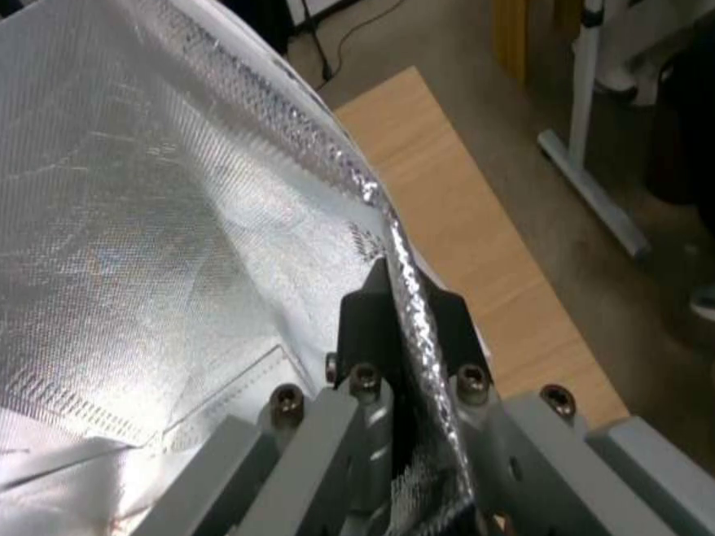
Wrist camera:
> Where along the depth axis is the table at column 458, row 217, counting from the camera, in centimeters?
43.7 cm or so.
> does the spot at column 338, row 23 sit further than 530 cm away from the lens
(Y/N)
N
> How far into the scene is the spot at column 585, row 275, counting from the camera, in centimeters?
Close to 114.7 cm.
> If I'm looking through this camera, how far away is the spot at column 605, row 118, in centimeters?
It's about 142.7 cm away.
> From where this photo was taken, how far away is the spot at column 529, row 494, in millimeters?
75 mm.
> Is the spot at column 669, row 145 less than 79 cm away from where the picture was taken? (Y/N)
N
